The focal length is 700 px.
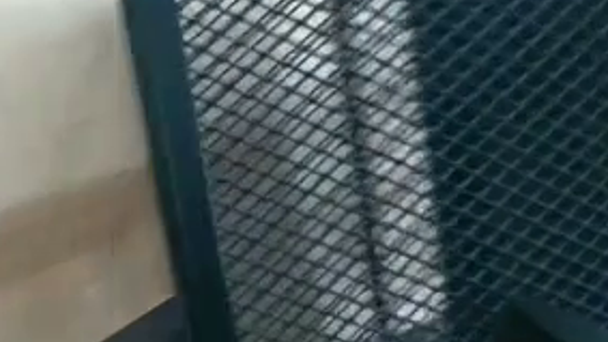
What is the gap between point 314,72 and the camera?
0.11 meters

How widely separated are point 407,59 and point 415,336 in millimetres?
45

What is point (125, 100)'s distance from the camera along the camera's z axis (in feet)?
0.50

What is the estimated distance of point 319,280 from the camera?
0.11 meters

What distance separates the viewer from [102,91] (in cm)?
14.7

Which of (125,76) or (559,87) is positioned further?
(125,76)

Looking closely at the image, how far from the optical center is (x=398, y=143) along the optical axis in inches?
4.38

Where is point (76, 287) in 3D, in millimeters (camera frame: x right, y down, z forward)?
(-44, 22, 132)

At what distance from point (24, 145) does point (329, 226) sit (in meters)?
0.06

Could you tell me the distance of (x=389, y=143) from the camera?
111 millimetres

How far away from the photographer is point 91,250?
0.449 ft

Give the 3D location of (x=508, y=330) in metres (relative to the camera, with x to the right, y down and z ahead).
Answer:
(0.031, 0.024, 0.105)

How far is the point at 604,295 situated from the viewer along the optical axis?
0.12 meters

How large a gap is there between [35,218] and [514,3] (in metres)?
0.09

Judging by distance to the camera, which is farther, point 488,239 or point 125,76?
point 125,76

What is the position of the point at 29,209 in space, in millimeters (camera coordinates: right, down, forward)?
(-50, 7, 125)

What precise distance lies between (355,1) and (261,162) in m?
0.03

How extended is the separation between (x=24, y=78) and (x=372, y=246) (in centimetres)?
7.1

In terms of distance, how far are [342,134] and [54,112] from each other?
2.36 inches

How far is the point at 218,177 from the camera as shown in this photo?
4.07 inches

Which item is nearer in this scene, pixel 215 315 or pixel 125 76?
pixel 215 315
